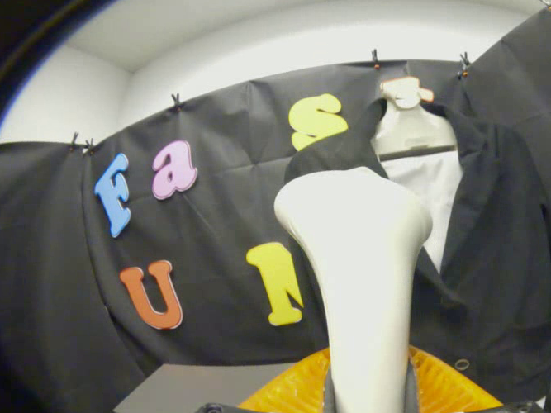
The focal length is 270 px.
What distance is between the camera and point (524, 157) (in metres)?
0.28

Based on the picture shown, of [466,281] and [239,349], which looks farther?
[239,349]

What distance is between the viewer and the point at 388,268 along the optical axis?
108mm

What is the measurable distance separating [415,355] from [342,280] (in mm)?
59

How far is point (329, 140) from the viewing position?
404mm

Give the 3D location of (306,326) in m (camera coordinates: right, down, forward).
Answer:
(0.080, 0.452, 0.800)

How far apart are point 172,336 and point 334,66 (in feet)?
4.33

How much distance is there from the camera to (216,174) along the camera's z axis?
0.90m

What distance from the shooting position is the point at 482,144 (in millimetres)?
292

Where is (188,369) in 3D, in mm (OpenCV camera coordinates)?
(-296, 474, 576)

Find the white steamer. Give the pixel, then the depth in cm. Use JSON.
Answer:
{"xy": [358, 269], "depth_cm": 11.1}

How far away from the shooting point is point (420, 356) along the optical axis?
9.4cm

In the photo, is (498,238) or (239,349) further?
(239,349)

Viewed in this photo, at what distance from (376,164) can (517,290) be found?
29.8 centimetres

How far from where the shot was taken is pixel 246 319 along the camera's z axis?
841 mm

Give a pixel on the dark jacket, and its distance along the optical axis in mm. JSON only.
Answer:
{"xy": [500, 269], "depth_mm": 258}

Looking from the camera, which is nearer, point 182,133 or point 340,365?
point 340,365

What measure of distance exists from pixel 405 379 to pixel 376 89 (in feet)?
3.23

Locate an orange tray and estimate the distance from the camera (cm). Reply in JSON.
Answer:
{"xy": [446, 391], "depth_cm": 6.0}

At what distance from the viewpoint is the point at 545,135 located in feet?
1.30
